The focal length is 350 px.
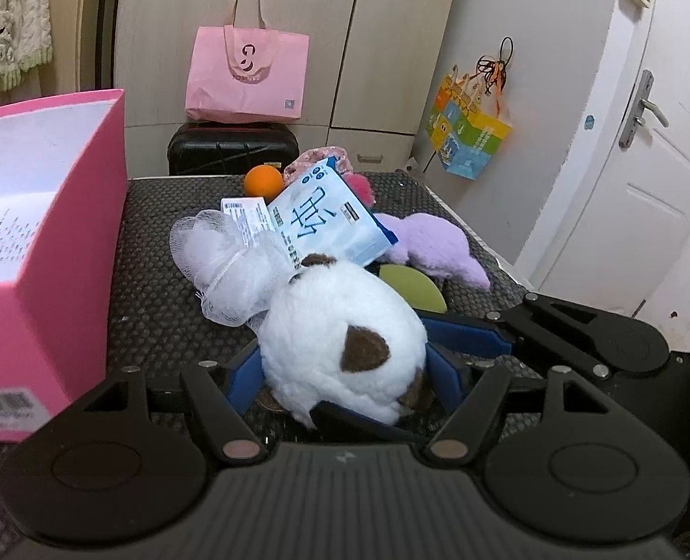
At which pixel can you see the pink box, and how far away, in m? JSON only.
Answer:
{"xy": [40, 256], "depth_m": 0.097}

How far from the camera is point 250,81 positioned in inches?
31.78

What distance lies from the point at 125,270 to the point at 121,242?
4.0cm

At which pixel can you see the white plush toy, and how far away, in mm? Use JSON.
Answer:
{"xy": [339, 342], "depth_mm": 128}

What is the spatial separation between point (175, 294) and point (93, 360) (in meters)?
0.09

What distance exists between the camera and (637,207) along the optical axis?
0.79 meters

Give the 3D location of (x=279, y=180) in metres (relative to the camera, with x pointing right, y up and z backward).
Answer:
(-0.064, 0.097, -0.332)

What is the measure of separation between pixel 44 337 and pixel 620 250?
1.29m

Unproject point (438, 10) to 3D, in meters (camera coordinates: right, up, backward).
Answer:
(0.322, 0.915, -0.919)

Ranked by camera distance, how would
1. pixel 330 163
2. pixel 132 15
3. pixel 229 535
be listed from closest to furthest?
1. pixel 229 535
2. pixel 330 163
3. pixel 132 15

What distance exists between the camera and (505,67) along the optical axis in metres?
0.78

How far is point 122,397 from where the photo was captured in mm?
79

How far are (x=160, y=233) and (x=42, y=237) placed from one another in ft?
0.62

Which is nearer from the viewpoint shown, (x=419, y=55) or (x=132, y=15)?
(x=132, y=15)

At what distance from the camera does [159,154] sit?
95.8cm

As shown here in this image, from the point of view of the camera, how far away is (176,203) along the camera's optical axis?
1.065 ft

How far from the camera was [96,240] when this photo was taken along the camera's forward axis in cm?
19.0

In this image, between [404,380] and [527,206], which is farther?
[527,206]

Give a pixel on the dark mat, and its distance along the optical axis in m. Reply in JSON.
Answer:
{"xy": [158, 294], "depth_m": 0.230}

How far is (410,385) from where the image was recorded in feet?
0.43
